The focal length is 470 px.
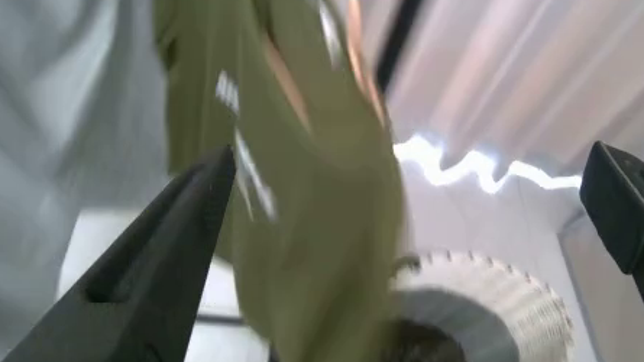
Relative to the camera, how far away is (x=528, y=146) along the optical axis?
143.8 centimetres

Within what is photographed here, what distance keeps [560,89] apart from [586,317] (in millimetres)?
673

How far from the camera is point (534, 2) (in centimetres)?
103.1

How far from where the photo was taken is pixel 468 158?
4.983 ft

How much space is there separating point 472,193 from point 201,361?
95.0 cm

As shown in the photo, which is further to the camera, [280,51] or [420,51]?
[420,51]

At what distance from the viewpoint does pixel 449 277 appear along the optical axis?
0.883 m

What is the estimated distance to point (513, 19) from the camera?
107.3 cm

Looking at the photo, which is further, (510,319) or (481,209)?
(481,209)

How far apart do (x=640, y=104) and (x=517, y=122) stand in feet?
1.133

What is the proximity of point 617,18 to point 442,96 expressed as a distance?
0.479m

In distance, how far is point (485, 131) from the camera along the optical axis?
1402mm

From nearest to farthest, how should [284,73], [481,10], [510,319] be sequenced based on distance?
[284,73], [510,319], [481,10]

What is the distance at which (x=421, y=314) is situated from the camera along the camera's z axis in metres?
1.055

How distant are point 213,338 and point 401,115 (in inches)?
31.10

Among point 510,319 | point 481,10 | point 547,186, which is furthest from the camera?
point 547,186

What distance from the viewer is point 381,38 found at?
1170 mm

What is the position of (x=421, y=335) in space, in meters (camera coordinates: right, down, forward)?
(0.240, 0.369, 1.108)

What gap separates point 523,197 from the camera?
154.9 centimetres

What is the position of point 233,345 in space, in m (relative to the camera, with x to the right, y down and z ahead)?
(-0.199, 0.375, 1.103)

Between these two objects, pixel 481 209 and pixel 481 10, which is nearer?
pixel 481 10

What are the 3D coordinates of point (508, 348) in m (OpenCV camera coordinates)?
(0.377, 0.338, 0.913)

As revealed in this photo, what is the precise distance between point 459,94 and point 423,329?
0.647m
